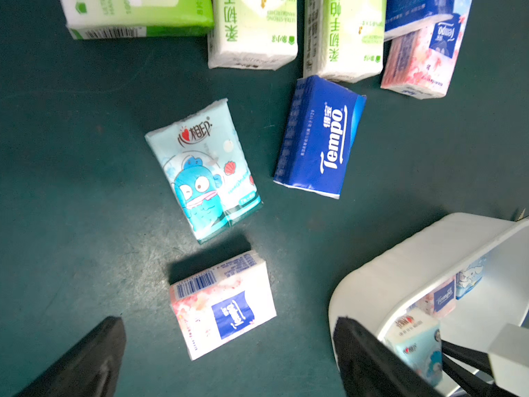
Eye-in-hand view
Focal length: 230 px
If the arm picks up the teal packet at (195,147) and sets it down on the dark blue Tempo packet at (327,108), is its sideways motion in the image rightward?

yes

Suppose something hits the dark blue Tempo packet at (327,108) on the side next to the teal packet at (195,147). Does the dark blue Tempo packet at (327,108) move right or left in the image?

right

